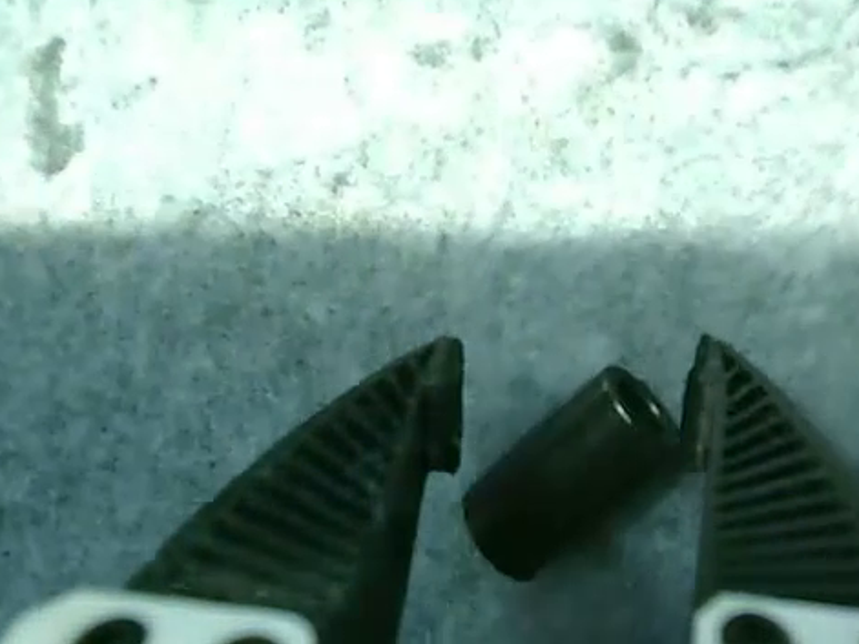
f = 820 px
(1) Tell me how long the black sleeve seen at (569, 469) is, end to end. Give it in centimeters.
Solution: 3.8 cm
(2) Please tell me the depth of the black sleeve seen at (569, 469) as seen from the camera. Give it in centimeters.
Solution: 12.6 cm
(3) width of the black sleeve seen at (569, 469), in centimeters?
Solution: 1.8 cm
